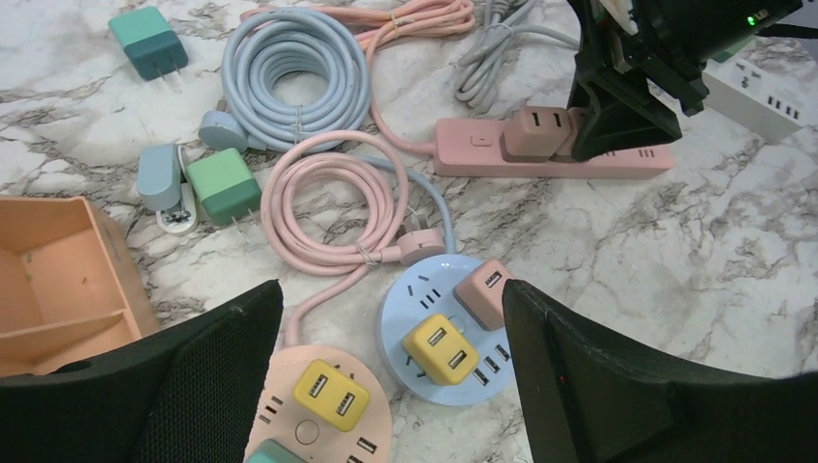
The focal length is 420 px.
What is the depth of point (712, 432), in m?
0.05
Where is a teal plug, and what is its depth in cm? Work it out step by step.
Position in the image: (149, 40)
Edge pixels: (127, 55), (170, 29)
Span in pixels = √((170 − 127)² + (55 − 29)²) = 50 px
Real span ≈ 3.9 cm
Distance from the camera = focal length × real span / span in pixels = 420 × 3.9 / 50 = 32.8 cm
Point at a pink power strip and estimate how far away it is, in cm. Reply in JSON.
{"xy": [470, 154], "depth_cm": 34.8}
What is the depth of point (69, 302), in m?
0.28
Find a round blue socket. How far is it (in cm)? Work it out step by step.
Position in the image: (422, 291)
Edge pixels: (416, 264), (464, 405)
Span in pixels = √((464 − 416)² + (405 − 264)²) = 149 px
Real span ≈ 10.3 cm
Distance from the camera = focal length × real span / span in pixels = 420 × 10.3 / 149 = 29.0 cm
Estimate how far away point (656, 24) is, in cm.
23.3
